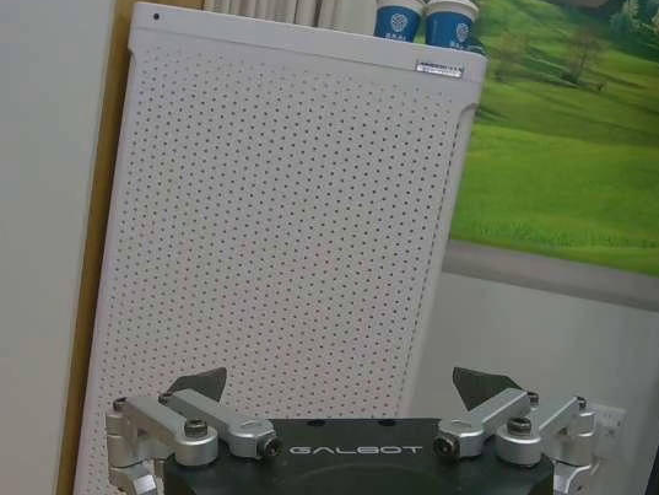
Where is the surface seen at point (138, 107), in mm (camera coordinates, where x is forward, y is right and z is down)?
(769, -305, -223)

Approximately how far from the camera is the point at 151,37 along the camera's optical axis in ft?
2.491

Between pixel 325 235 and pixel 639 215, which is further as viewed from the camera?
pixel 639 215

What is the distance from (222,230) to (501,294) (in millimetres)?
765

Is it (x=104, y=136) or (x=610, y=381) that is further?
(x=610, y=381)

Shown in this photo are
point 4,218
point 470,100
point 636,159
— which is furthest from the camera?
point 636,159

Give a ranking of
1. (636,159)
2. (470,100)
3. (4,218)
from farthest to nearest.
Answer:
(636,159) > (4,218) > (470,100)

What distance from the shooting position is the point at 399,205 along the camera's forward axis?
747mm

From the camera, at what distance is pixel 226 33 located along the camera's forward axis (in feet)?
2.459

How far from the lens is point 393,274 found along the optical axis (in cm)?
75.5

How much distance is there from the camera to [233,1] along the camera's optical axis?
3.543 ft

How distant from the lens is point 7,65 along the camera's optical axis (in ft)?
2.502

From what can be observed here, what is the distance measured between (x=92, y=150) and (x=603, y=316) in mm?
1188

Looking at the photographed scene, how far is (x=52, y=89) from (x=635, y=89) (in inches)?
48.42

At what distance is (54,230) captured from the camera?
2.555 feet

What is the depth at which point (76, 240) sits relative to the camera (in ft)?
2.554

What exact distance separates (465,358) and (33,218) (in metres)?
1.008

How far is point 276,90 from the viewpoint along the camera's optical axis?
29.49 inches

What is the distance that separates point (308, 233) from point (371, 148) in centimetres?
16.2

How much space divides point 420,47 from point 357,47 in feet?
0.302

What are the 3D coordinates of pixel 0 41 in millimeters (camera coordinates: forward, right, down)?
(760, -522, -328)

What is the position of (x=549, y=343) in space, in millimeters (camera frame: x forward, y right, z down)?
(1220, 553, 242)

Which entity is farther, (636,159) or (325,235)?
(636,159)
